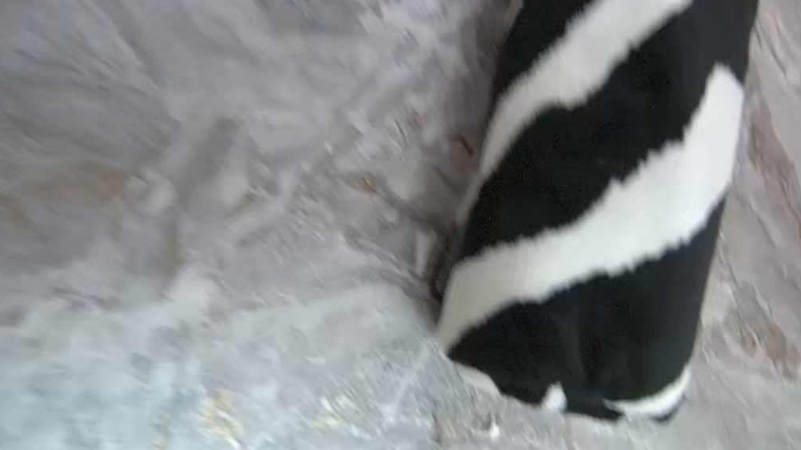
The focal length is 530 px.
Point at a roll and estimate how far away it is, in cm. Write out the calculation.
Location: (612, 99)
Endpoints: (496, 61), (743, 121)
Apparent size = sqrt((743 - 496)**2 + (121 - 61)**2) = 254 px
Real size ~ 10.7 cm
Depth = focal length * real size / apparent size = 530 * 10.7 / 254 = 22.3 cm
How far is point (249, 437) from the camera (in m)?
0.19
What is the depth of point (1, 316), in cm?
15.8
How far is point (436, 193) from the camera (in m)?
0.24
